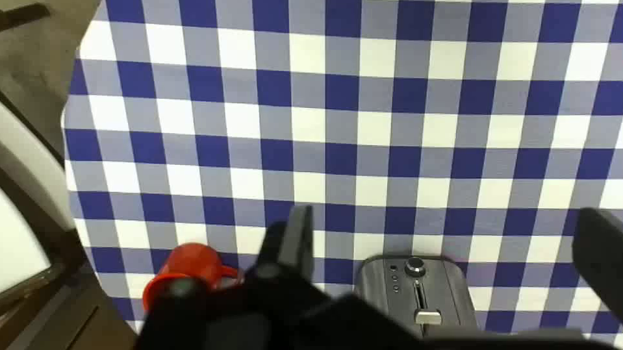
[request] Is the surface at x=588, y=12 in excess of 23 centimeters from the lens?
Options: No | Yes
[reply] Yes
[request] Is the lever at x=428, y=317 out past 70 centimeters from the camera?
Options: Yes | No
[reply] No
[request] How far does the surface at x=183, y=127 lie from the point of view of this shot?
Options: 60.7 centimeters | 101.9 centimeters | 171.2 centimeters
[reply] 60.7 centimeters
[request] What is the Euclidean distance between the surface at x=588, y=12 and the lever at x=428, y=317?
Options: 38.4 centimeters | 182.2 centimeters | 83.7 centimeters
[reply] 38.4 centimeters
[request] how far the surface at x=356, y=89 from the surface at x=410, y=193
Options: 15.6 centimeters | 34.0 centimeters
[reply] 15.6 centimeters
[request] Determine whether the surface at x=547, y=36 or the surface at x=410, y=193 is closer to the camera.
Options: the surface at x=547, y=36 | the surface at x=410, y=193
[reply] the surface at x=547, y=36
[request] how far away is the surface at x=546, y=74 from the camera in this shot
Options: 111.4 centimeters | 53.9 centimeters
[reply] 53.9 centimeters
